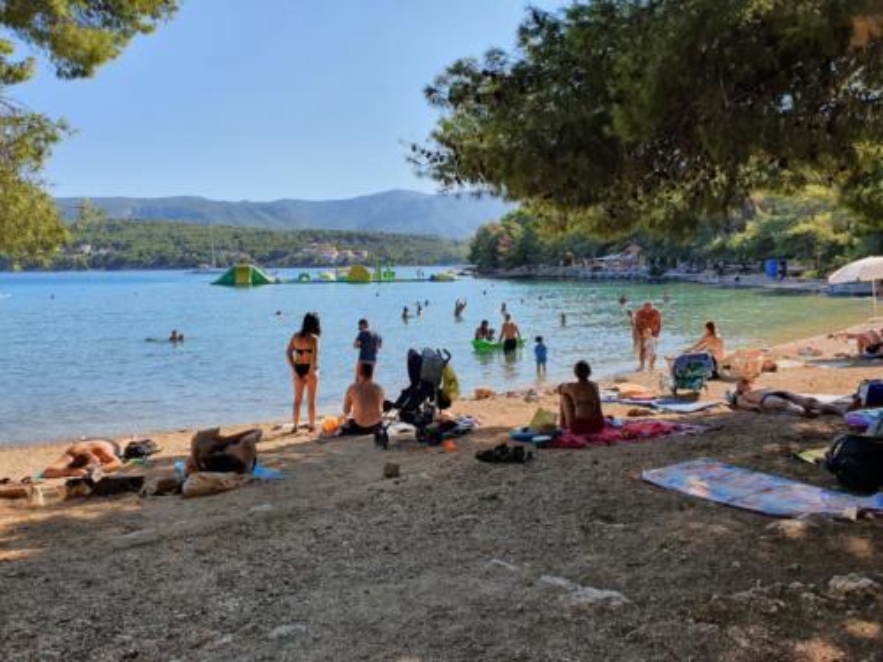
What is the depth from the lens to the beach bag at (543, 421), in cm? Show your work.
Edge pixels: (529, 421), (558, 421)
Real size across the line of sight ≈ 32.2 cm
Size in pixels = 558 − 529 = 29 px
Focal length ≈ 770 px
Depth = focal length × real size ÷ size in pixels = 770 × 32.2 ÷ 29 = 855.0 cm
